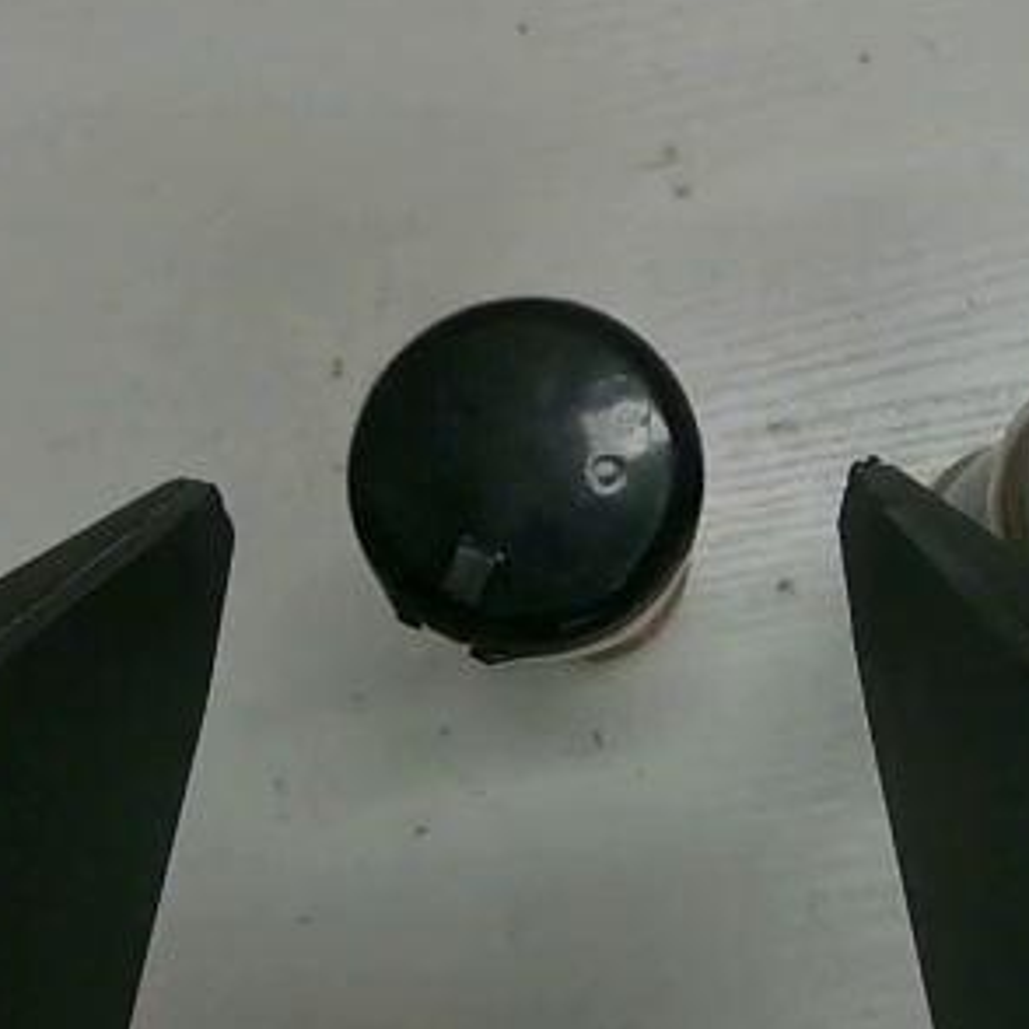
Looking at the picture, what's the actual width of the small black-capped jar @ (526, 446)?
=> 4.0 cm
